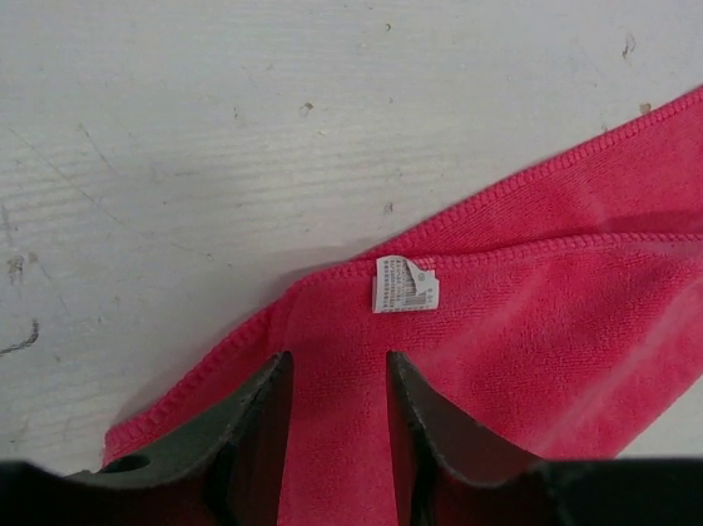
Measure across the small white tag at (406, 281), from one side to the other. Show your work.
True size ≈ 1.9 cm
Opposite edges: (406, 258), (406, 311)
Size in pixels = 311 − 258 = 53 px
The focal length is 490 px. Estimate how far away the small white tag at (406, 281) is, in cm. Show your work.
Depth = focal length × true size / size in pixels = 490 × 1.9 / 53 = 17.6 cm
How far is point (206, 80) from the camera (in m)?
0.15
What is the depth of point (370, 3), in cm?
16.7
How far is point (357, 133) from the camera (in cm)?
17.2
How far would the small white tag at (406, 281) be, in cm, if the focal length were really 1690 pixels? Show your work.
Depth = focal length × true size / size in pixels = 1690 × 1.9 / 53 = 60.6 cm
